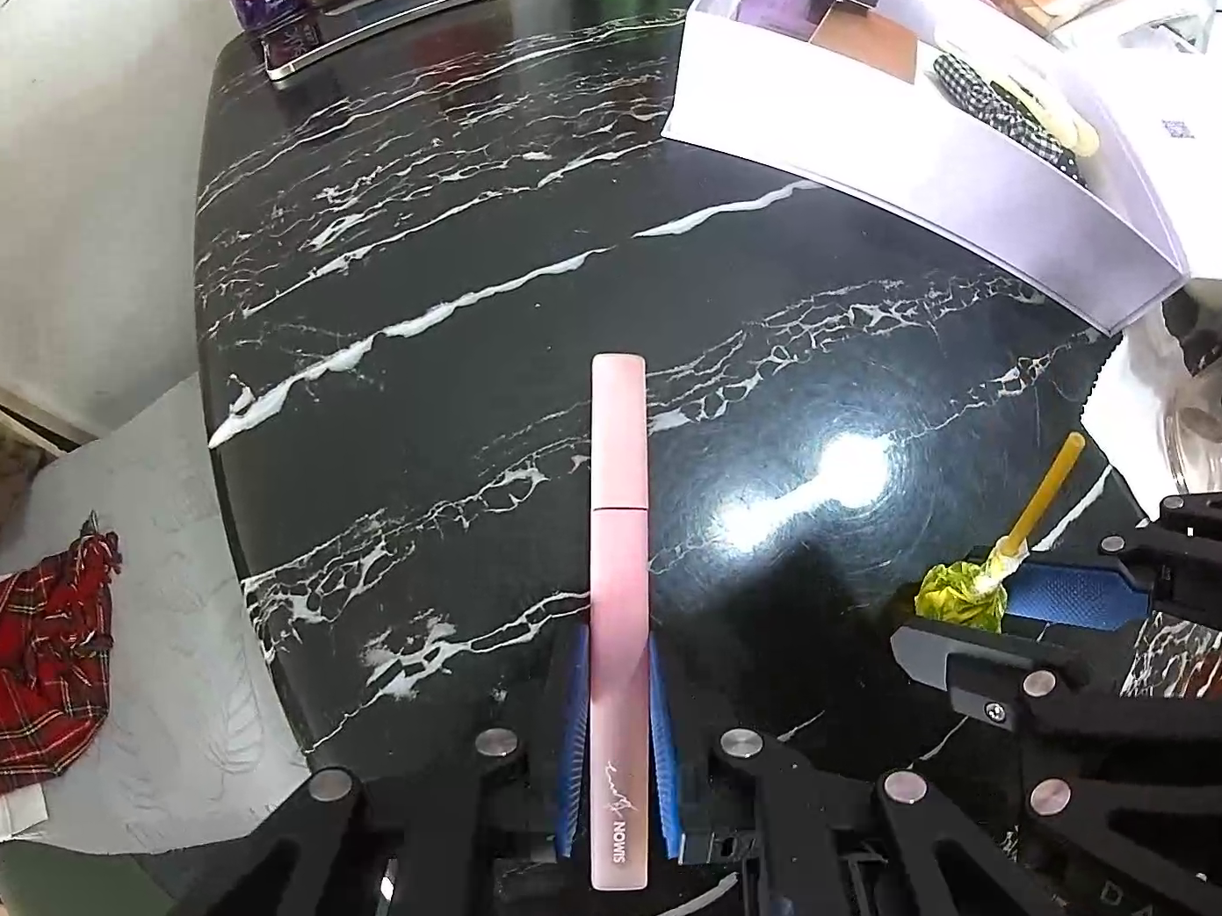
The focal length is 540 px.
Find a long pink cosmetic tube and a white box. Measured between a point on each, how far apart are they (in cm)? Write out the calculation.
Long pink cosmetic tube: pixel (617, 378), depth ~ 13.3 cm
White box: pixel (880, 140), depth ~ 13.9 cm
Gap across the image ~ 13.1 cm
Depth gap = 13.9 - 13.3 = 0.6 cm
Distance = sqrt(gap across the image**2 + depth gap**2) = sqrt(13.1**2 + 0.6**2) = 13.1 cm
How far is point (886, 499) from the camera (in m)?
0.139
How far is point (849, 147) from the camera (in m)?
0.148
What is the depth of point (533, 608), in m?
0.130
